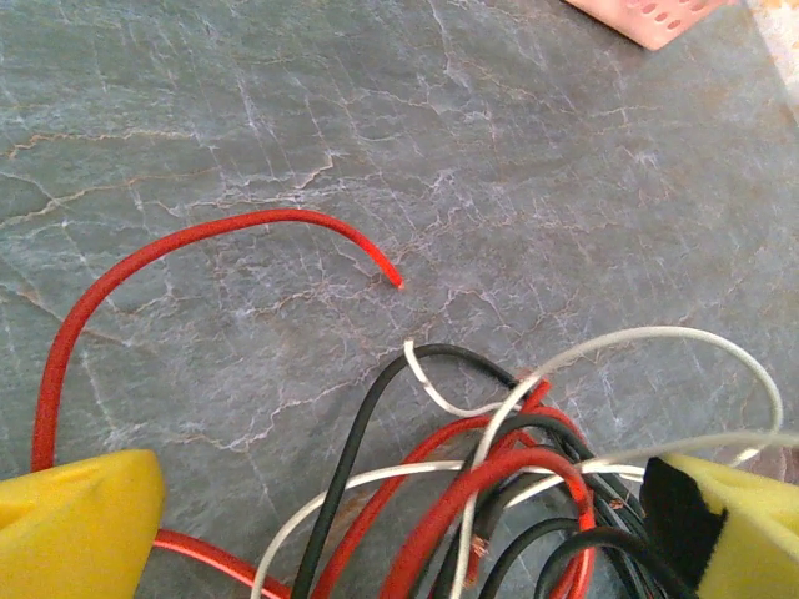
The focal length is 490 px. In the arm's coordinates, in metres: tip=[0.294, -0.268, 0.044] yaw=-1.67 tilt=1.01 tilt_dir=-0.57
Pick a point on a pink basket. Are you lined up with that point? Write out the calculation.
Pink basket: at (651, 24)
Where the gripper would land, going straight down: (337, 487)
Error right in the image ≈ 0.200 m
Error up in the image ≈ 0.278 m
Image right, in the arm's axes = (cos(yaw), sin(yaw)) = (cos(-1.67), sin(-1.67)) = (-0.099, -0.995)
Image up, in the arm's axes = (-sin(yaw), cos(yaw)) = (0.995, -0.099)
Move = error right * image right + error up * image up = 0.200 * (-0.099, -0.995) + 0.278 * (0.995, -0.099) = (0.257, -0.227) m
New position = tip + move = (0.294, -0.268) + (0.257, -0.227) = (0.551, -0.495) m
Length of the move = sqrt(0.257^2 + (-0.227)^2) = 0.343 m
Lined up (within 0.02 m)? 0.343 >= 0.02, so no
